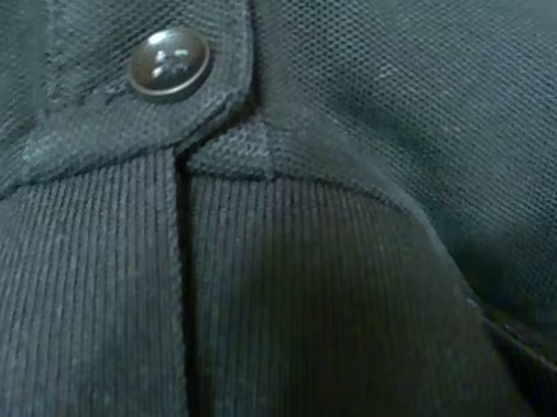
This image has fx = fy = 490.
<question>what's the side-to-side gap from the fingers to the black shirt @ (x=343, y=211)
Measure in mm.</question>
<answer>right by 19 mm</answer>
